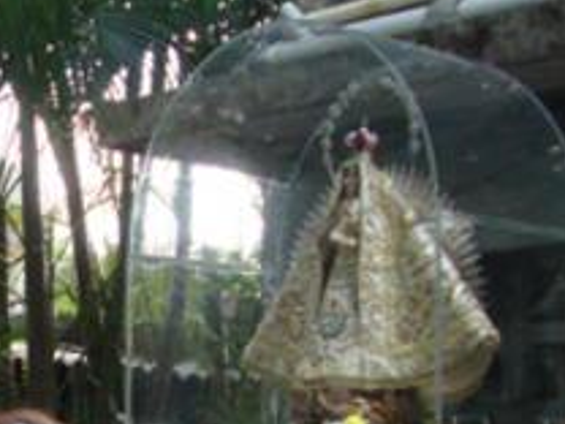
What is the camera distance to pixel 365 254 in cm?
805

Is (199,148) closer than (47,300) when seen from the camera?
Yes

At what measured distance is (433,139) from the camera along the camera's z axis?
8.66 meters

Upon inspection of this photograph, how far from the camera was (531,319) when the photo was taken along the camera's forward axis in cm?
873

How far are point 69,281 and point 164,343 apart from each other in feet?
21.3

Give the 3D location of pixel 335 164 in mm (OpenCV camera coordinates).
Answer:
(177, -160, 8580)

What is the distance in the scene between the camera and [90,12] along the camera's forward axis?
37.3 feet

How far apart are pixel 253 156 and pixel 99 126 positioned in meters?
2.32

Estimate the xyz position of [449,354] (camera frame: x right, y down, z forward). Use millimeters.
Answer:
(515, 443, 7975)

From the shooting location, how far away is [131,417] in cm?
884

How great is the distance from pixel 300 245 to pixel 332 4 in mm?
2162

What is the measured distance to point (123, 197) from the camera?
491 inches

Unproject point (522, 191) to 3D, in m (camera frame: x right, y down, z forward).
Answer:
(0.80, -0.07, 8.65)

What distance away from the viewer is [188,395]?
877 centimetres

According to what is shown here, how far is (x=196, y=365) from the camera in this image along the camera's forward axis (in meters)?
8.80

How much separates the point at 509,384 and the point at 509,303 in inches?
11.3

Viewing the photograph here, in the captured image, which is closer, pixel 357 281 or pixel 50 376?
pixel 357 281

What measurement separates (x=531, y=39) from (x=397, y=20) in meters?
0.65

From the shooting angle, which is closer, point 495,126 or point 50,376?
point 495,126

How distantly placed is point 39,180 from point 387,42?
4445 mm
